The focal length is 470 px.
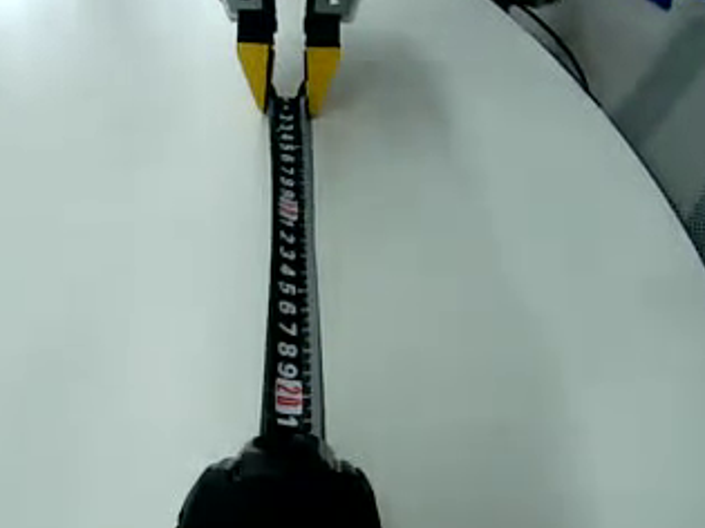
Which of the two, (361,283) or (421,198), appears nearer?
(361,283)

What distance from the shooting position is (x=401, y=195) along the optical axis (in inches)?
10.24

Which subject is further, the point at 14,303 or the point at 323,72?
the point at 323,72

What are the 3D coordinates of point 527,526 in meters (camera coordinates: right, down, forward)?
(0.070, 0.095, 0.152)

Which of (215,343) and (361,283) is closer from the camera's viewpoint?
(215,343)

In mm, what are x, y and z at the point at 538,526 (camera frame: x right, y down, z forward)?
(75, 96, 152)

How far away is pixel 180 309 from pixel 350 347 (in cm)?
7.7

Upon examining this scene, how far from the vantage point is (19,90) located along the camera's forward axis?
1.125ft

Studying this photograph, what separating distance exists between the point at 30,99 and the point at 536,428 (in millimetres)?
439

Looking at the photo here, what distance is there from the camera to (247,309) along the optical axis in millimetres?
203

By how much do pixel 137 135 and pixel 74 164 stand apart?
4.6cm

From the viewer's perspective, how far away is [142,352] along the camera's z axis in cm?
18.4

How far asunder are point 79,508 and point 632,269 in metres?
0.302

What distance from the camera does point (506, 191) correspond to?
275 mm

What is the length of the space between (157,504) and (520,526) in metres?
0.137

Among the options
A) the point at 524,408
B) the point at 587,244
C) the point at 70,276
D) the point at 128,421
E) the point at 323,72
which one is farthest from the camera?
the point at 323,72

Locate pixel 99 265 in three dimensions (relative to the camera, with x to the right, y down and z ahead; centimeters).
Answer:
(-12.4, -0.3, 21.3)

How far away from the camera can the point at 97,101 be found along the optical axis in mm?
319

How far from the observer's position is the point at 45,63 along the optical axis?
37.8 cm

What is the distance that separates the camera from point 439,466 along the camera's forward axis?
0.542 feet

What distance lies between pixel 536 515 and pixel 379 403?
0.078m

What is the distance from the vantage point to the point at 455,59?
39.4cm

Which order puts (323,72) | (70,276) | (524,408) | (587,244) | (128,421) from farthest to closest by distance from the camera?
(323,72), (587,244), (70,276), (524,408), (128,421)
